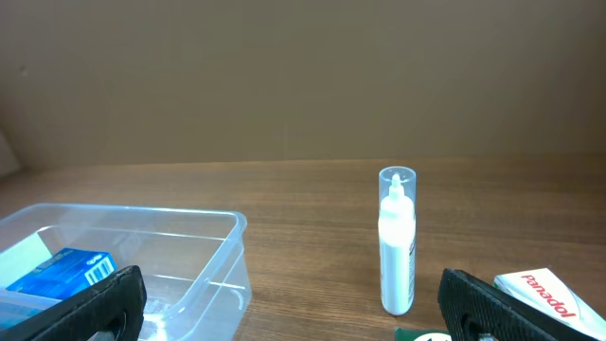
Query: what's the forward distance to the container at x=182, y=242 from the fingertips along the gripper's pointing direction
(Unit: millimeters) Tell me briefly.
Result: 208 millimeters ahead.
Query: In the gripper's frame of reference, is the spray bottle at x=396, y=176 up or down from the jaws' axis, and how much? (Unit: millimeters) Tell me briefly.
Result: It's 38 millimeters down in the gripper's frame.
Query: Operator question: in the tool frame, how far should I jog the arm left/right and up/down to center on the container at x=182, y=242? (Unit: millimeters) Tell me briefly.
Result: It's 135 millimeters left and 148 millimeters down.
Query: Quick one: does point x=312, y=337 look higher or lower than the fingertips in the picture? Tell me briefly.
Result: Point x=312, y=337 is lower in the picture.
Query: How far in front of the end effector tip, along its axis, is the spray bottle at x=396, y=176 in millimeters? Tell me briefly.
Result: Looks like 153 millimeters.
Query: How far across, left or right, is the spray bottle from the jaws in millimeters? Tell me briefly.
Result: That's 77 millimeters right.
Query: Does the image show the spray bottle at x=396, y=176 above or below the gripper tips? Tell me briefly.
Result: The spray bottle at x=396, y=176 appears above the gripper tips in the image.
